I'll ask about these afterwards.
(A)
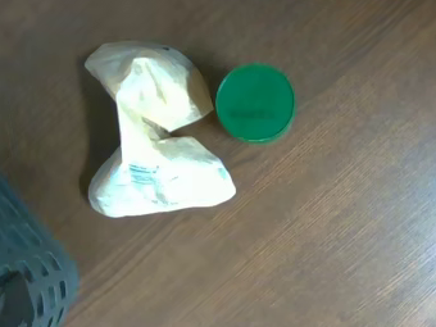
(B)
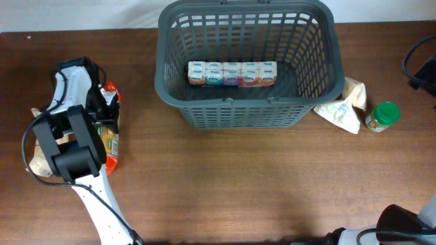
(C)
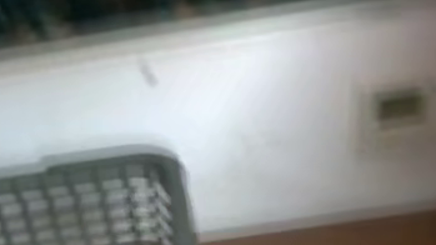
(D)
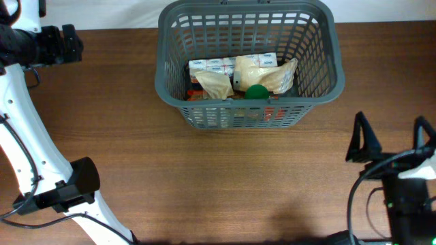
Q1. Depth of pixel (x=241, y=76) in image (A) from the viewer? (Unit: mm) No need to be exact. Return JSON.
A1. {"estimate_mm": 344}

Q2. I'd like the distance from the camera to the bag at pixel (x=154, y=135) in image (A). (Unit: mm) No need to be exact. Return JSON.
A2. {"estimate_mm": 386}

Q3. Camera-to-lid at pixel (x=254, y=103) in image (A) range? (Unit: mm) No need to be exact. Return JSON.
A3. {"estimate_mm": 343}

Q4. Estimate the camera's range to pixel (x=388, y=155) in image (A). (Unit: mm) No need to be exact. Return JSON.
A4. {"estimate_mm": 406}

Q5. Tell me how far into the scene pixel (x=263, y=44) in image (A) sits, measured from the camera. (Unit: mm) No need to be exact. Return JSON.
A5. {"estimate_mm": 426}

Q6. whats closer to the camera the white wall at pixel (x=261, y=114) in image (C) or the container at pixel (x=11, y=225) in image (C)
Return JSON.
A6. {"estimate": "container"}

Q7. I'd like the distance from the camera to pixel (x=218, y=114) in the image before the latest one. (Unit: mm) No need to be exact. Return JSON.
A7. {"estimate_mm": 696}

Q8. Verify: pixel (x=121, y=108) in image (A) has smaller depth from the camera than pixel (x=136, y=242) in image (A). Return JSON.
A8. {"estimate": true}

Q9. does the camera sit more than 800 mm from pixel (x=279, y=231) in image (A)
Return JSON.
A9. {"estimate": false}

